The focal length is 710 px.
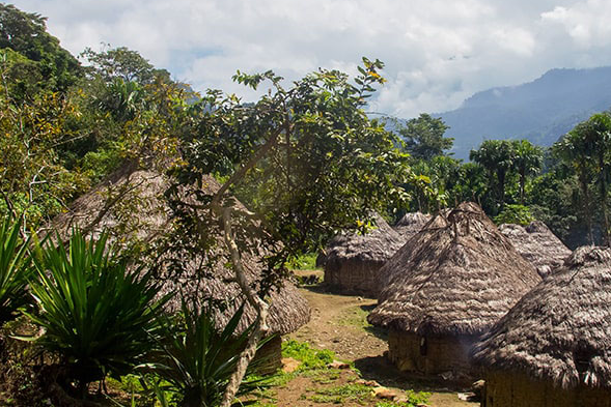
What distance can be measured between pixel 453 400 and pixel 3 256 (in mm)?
8614

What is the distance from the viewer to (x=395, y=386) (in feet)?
45.8

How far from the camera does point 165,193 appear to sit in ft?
27.4

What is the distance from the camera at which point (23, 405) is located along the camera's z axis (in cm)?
684

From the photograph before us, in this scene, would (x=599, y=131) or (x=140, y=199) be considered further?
(x=599, y=131)

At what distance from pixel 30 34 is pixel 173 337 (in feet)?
190

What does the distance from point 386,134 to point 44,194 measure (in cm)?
1058

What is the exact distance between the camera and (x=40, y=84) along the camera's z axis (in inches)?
1539

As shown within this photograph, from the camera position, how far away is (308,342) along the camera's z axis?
1717 centimetres

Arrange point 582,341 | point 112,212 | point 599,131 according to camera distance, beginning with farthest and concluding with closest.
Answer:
point 599,131 > point 112,212 > point 582,341

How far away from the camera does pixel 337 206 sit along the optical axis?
8.25 meters

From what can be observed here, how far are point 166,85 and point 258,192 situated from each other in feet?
13.6

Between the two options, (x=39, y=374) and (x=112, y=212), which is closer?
(x=39, y=374)

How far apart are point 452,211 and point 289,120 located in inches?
410

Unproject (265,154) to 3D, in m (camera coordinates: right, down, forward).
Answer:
(-0.44, -0.57, 8.10)

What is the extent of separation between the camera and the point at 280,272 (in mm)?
8609

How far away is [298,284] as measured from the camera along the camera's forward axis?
9.26 m

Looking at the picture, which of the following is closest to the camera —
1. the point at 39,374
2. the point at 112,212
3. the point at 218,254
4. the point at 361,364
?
the point at 39,374

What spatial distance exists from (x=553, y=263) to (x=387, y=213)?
14798mm

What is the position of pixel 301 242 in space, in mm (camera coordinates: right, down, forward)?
(-29, 451, 8539)

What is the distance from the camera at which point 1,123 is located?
14.2m

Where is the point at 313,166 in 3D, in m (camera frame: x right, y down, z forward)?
(0.11, -0.44, 8.13)

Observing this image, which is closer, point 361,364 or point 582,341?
point 582,341
